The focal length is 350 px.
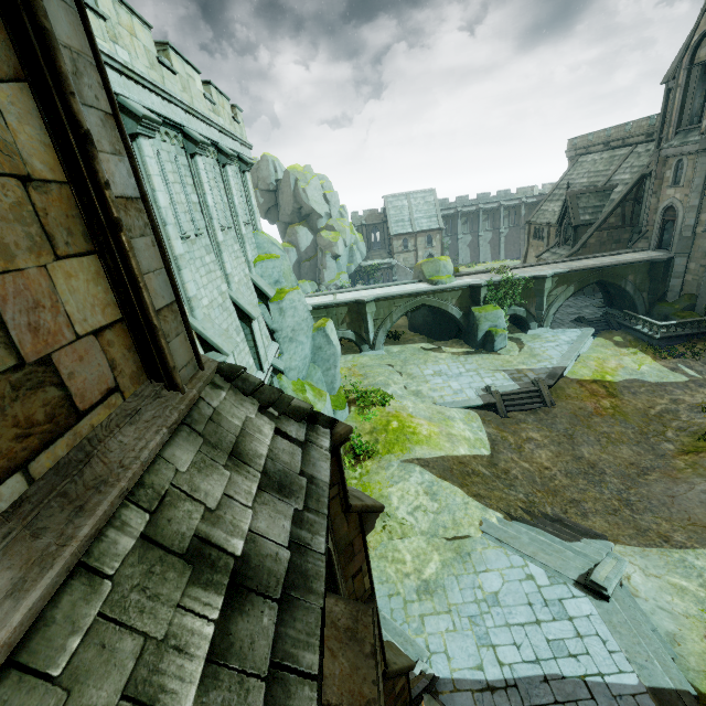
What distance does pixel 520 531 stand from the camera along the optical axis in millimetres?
13492

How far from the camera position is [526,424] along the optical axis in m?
20.4

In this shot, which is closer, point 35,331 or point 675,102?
point 35,331

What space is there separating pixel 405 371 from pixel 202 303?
18575mm

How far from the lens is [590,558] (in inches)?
487

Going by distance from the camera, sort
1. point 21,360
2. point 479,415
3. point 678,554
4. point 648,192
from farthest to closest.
1. point 648,192
2. point 479,415
3. point 678,554
4. point 21,360

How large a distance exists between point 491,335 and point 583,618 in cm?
1992

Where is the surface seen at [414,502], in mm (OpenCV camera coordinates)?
(2562, 6256, 14773)

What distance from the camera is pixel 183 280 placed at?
30.5 feet

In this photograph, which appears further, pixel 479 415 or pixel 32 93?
pixel 479 415

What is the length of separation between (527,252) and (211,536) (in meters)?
54.2

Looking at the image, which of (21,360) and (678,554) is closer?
(21,360)

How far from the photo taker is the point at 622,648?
9.74 metres

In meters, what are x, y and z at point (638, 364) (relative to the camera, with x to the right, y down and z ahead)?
(20.50, 0.83, 25.38)

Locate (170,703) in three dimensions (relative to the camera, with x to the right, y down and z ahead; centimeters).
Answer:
(-91, 174, 175)

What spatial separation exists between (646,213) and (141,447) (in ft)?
134

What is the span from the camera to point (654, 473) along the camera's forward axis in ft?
54.4

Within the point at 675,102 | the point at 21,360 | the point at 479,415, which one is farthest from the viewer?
the point at 675,102

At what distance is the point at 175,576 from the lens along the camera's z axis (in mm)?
2172

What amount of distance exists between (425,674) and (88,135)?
43.0 feet

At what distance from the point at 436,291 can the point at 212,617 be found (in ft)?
93.2

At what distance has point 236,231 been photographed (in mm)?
14867

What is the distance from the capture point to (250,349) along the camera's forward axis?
534 inches
